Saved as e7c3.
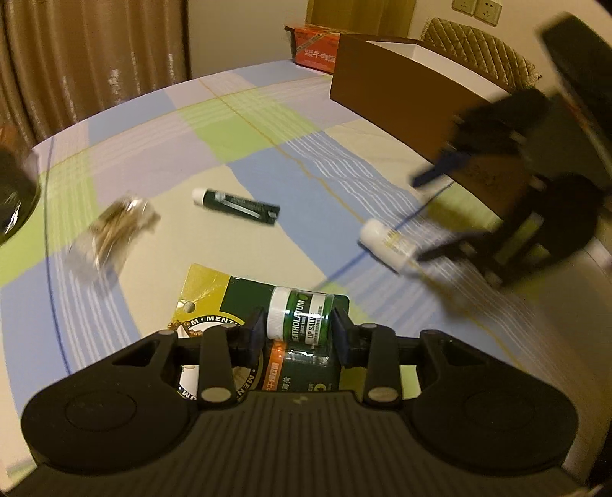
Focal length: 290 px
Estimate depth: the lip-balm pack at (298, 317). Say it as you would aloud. Thirteen centimetres.
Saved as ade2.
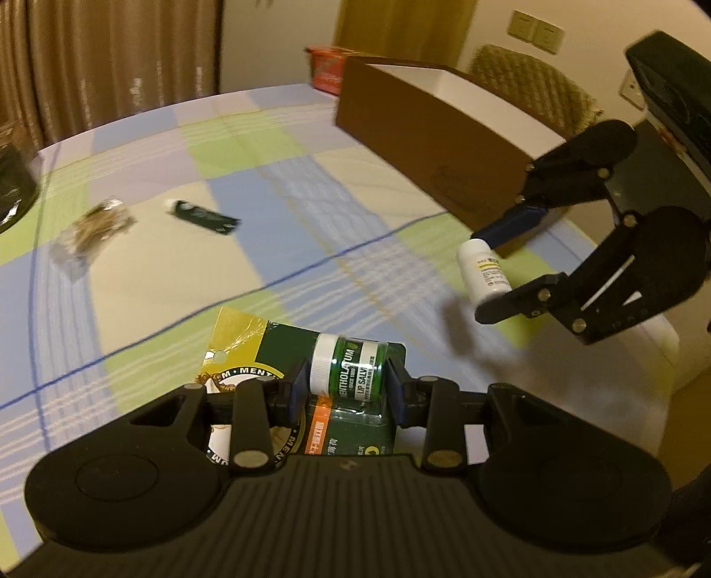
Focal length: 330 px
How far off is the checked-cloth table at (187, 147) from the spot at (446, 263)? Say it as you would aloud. Thirty-five centimetres.
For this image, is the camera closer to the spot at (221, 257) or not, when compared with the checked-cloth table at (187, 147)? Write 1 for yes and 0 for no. 1
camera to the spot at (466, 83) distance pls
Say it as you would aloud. Forty-nine centimetres.
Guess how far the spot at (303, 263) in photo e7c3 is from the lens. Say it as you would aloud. Twenty-two centimetres.
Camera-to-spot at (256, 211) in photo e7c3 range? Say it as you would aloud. Twenty-four centimetres.
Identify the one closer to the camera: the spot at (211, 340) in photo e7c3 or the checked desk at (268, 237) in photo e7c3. The spot at (211, 340) in photo e7c3.
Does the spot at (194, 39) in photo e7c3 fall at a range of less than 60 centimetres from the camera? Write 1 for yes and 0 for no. 0
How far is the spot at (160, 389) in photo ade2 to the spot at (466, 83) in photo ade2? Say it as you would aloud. Sixty-two centimetres.
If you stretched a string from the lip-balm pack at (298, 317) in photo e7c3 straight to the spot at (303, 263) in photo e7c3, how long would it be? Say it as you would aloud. Nine centimetres.
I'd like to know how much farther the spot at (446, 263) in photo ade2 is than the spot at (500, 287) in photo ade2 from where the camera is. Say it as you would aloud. Thirteen centimetres.
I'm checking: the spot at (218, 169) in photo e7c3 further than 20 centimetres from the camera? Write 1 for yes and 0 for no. 1
